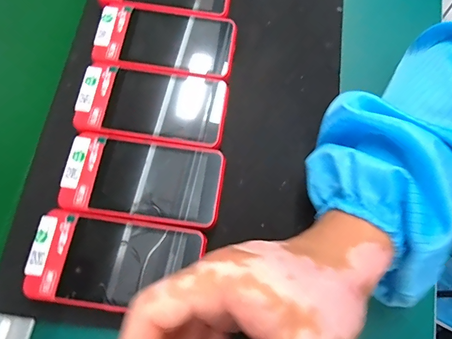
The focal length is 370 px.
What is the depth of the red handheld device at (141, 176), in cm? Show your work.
Edge pixels: (63, 169), (221, 192)
Real size ≈ 12.5 cm
Size in pixels = sqrt((221 - 63)^2 + (192 - 169)^2) = 160 px
Distance = focal length * real size / size in pixels = 370 * 12.5 / 160 = 28.9 cm
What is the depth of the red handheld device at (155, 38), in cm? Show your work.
Edge pixels: (96, 30), (234, 51)
Real size ≈ 12.6 cm
Size in pixels = sqrt((234 - 96)^2 + (51 - 30)^2) = 140 px
Distance = focal length * real size / size in pixels = 370 * 12.6 / 140 = 33.3 cm
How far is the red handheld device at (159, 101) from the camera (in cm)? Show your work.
Edge pixels: (77, 94), (226, 114)
Real size ≈ 12.6 cm
Size in pixels = sqrt((226 - 77)^2 + (114 - 94)^2) = 150 px
Distance = focal length * real size / size in pixels = 370 * 12.6 / 150 = 31.1 cm
